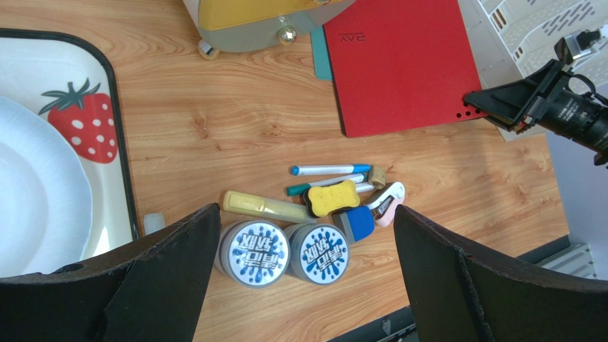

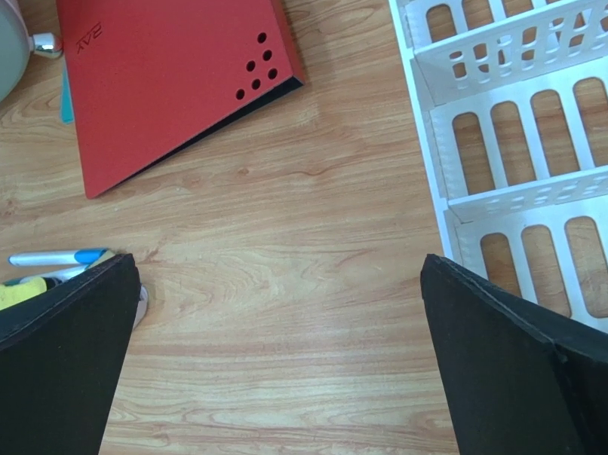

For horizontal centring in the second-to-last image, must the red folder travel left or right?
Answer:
Left.
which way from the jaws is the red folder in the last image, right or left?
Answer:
Left.
